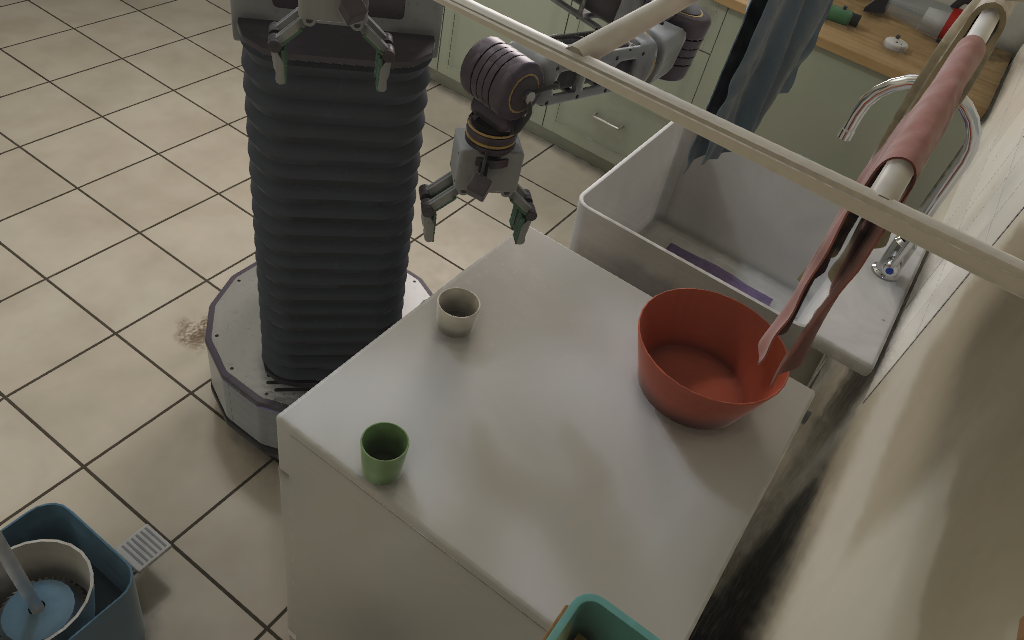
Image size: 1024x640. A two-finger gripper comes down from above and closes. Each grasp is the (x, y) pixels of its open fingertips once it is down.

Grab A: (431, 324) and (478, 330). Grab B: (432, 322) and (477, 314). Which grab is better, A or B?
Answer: A

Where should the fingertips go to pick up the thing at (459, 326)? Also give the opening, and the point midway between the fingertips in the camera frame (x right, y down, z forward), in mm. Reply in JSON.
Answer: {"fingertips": [[430, 325], [480, 331]], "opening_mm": 75, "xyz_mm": [-85, 13, 1137]}

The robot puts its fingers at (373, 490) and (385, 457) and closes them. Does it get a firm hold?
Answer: Yes

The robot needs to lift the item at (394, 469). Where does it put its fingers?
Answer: [[351, 474], [415, 471]]

